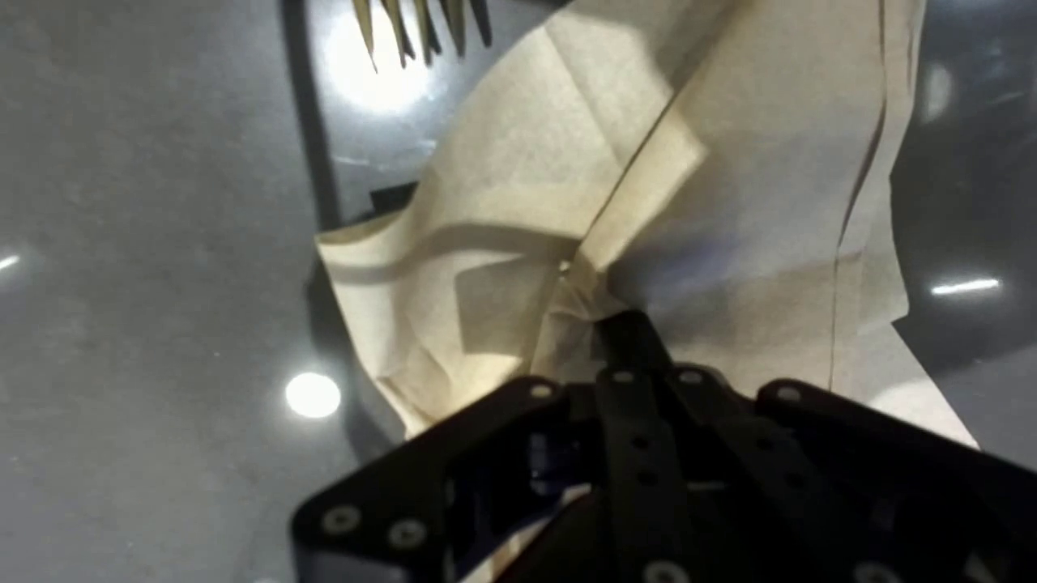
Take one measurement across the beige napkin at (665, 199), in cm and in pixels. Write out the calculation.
Physical span ~ 14.8 cm
Edges: (324, 235), (888, 176)
Span in the image = sqrt((888 - 324)**2 + (235 - 176)**2) = 567 px
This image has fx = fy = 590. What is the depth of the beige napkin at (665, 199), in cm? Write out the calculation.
Distance = focal length * physical span / span in the image = 590 * 14.8 / 567 = 15.4 cm
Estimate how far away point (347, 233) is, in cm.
16.0
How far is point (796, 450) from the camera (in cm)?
9.6
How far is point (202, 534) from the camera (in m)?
0.210
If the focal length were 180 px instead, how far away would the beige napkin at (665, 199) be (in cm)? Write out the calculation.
Distance = focal length * physical span / span in the image = 180 * 14.8 / 567 = 4.7 cm
